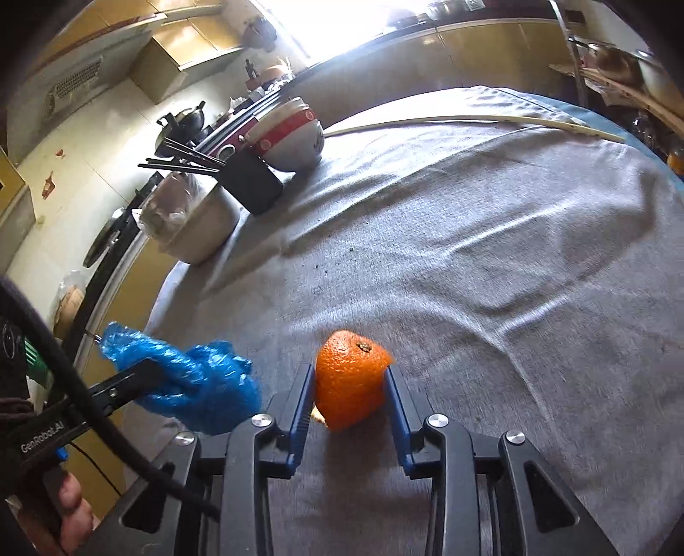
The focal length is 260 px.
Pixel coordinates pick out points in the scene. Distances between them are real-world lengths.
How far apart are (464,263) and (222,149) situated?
923 mm

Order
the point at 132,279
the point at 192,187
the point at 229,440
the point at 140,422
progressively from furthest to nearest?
the point at 132,279, the point at 192,187, the point at 140,422, the point at 229,440

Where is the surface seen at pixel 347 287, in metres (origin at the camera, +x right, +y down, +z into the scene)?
(0.001, -0.010, 0.203)

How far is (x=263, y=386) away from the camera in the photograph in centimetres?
19.2

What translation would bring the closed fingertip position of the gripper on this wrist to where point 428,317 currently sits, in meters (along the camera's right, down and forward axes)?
(0.049, -0.027, 0.024)

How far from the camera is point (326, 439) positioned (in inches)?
5.62

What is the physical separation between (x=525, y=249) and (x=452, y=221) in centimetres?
6.2

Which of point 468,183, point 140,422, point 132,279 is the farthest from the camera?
point 132,279

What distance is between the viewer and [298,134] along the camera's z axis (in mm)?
335

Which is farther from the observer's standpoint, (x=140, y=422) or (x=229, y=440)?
(x=140, y=422)

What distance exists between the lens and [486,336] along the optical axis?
0.128 m

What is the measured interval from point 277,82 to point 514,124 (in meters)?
1.604

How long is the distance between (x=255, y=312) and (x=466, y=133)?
30.8 centimetres

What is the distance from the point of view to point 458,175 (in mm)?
206

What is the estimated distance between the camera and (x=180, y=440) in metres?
0.064

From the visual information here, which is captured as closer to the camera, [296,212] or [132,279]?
[296,212]

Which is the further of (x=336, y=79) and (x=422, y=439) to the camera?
(x=336, y=79)

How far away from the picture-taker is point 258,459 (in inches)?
2.51

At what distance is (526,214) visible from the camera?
14.9 centimetres

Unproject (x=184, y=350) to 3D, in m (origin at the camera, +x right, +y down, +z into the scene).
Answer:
(-0.210, 0.065, 0.293)

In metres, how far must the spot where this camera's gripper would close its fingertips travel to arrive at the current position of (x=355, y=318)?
0.058

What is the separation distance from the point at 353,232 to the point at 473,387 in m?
0.169

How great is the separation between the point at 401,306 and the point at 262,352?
4.81 inches

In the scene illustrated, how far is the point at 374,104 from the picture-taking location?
3.518 ft

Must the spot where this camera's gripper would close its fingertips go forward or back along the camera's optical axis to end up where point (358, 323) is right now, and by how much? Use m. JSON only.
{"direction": "forward", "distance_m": 0.050}

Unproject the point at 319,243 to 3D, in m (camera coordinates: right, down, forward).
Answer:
(-0.027, -0.056, 0.255)

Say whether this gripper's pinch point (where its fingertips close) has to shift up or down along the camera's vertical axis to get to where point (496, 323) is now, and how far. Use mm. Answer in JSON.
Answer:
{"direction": "up", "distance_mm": 24}
